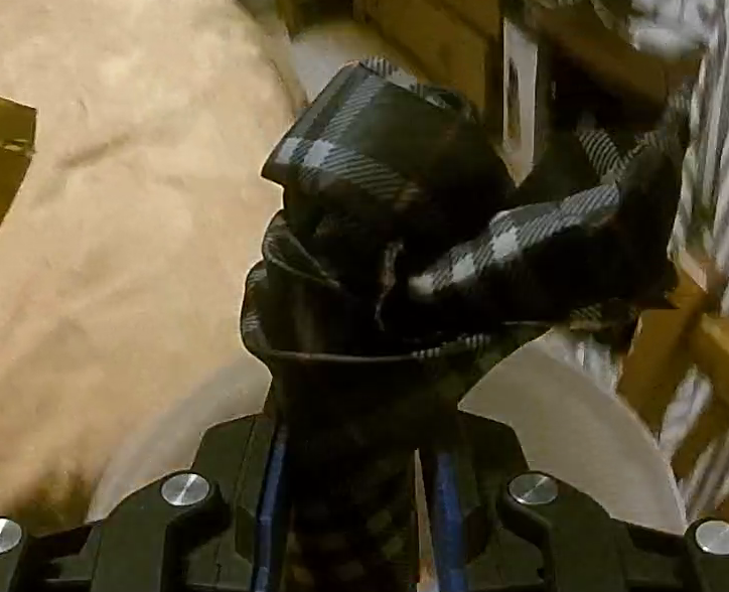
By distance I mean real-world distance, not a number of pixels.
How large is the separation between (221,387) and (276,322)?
0.21 metres

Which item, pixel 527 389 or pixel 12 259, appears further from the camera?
pixel 12 259

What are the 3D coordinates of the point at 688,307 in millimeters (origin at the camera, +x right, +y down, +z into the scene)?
(173, 11, 300)

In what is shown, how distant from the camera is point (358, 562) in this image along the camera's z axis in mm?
103

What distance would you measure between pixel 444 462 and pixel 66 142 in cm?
53.6

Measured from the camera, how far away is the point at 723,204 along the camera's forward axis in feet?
1.89

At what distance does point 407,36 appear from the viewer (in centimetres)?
155.9

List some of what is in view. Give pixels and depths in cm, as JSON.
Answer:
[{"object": "bed", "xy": [59, 153], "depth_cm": 50.3}]

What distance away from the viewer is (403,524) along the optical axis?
105mm

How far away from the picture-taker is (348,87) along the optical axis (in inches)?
3.66

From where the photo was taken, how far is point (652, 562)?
7.1 cm

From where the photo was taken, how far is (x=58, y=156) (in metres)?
0.50

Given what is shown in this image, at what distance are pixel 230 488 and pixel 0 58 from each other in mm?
896

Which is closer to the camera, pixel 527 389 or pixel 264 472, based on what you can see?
pixel 264 472

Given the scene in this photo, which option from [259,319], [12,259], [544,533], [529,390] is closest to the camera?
[544,533]

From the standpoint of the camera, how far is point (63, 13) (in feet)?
2.70

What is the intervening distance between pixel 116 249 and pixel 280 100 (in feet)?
0.74

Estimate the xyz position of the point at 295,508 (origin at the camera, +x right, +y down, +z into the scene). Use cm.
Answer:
(-1.2, 3.7, 10.2)
